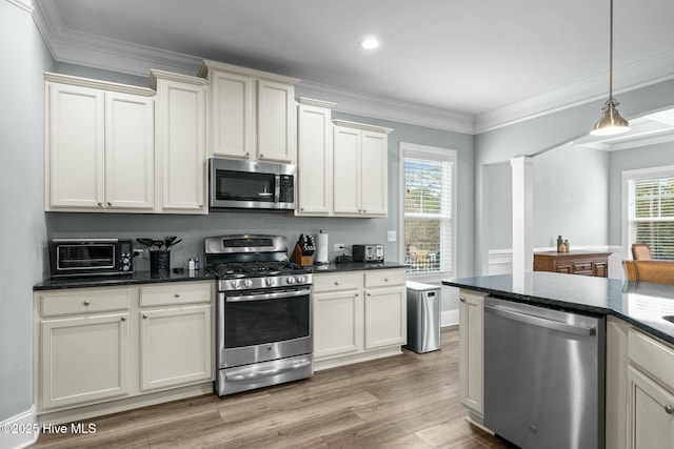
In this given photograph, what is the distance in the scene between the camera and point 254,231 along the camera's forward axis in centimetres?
377

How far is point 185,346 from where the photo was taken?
9.50ft

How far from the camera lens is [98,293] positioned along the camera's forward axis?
2619 mm

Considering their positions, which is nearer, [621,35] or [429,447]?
[429,447]

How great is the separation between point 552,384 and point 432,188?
10.9ft

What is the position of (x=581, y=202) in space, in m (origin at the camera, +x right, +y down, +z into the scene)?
(4.22, -0.38, 6.57)

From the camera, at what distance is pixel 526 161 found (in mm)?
4648

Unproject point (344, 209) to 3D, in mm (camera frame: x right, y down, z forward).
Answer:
(82, -152, 3941)

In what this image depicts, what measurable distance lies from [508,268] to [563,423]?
3.90m

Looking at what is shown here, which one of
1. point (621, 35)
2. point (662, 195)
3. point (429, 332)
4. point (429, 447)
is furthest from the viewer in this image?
point (662, 195)

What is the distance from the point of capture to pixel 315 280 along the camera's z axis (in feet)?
11.3

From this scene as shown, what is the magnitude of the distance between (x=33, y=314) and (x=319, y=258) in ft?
7.76

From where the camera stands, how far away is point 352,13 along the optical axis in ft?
8.96

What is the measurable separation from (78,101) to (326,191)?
2.15 meters

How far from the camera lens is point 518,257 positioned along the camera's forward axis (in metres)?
4.68

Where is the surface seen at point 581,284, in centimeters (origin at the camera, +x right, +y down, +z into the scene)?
(156, 38, 243)

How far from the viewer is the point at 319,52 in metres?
3.33

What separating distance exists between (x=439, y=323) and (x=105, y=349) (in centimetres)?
311

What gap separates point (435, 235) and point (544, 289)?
285 cm

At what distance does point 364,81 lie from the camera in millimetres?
3998

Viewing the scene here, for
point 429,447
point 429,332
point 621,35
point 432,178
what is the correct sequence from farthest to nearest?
point 432,178 > point 429,332 > point 621,35 > point 429,447

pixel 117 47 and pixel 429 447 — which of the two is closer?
pixel 429 447

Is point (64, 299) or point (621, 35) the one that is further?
point (621, 35)
